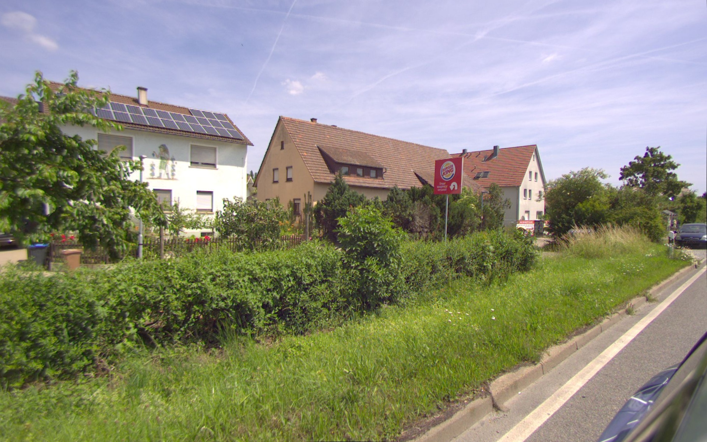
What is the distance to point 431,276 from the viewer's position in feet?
27.7

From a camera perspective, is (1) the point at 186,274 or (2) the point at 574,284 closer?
(1) the point at 186,274

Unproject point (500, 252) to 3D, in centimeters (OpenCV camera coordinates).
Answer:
(431, 97, 1041)

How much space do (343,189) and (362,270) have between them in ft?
63.4

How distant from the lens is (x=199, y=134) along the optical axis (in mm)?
23094

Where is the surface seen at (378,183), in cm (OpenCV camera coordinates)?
(271, -286, 3319)

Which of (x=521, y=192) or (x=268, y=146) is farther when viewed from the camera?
(x=521, y=192)

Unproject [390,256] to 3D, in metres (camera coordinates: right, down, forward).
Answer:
(0.78, 0.72, 6.80)

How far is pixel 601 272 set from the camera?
8862 mm

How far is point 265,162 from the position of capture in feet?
115

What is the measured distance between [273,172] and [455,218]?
56.6 feet

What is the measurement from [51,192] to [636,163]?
139 feet

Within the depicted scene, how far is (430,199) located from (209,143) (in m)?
15.1

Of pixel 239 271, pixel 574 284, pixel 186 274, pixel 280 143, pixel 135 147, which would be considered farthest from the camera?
pixel 280 143

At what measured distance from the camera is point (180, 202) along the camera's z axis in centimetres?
2263

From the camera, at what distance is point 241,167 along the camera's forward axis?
82.3ft

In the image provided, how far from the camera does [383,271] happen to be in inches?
261

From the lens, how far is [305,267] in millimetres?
6051

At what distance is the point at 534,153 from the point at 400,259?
174 feet

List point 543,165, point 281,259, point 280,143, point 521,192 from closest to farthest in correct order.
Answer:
point 281,259 → point 280,143 → point 521,192 → point 543,165

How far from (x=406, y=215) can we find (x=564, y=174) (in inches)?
481

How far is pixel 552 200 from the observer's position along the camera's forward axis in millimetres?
26830

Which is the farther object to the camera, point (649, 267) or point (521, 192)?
point (521, 192)
